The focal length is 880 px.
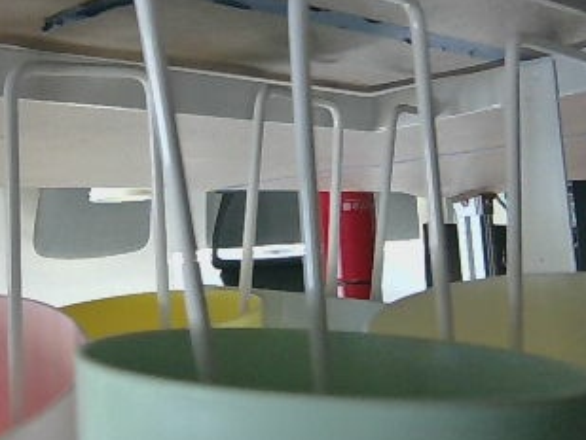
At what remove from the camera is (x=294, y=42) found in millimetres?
162

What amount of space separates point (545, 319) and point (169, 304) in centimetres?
10.7

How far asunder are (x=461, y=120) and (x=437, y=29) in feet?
0.63

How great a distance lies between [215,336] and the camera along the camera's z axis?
6.33 inches

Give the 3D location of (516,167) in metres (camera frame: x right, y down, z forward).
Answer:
(0.055, -0.013, 0.226)

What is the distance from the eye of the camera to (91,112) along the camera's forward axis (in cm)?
34.1

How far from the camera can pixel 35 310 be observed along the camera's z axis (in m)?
0.23

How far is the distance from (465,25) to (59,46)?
0.11 meters

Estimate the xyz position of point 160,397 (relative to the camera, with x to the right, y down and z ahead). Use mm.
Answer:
(-16, 21, 107)

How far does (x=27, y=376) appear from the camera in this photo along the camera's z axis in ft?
0.72

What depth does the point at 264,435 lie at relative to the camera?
102 millimetres

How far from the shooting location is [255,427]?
10.2cm

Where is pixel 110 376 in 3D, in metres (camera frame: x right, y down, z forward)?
(-0.024, 0.020, 0.114)

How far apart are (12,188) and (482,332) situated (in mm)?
121

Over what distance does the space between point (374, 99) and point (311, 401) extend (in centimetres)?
25.4

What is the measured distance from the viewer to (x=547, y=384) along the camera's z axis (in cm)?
14.0

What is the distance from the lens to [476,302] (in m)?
0.23

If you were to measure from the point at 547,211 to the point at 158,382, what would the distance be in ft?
0.74
